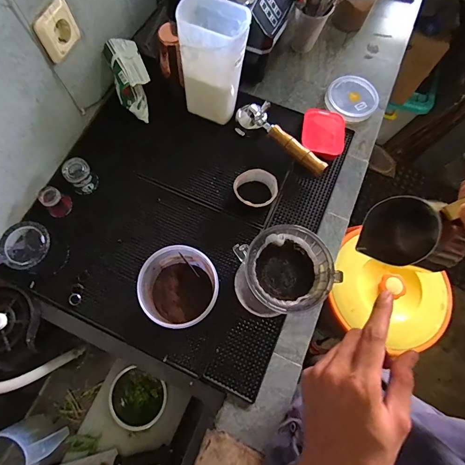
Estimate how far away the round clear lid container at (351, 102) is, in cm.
76.3
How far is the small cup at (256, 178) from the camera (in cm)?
65.6
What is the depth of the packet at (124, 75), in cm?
69.6
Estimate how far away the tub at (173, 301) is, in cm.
53.5
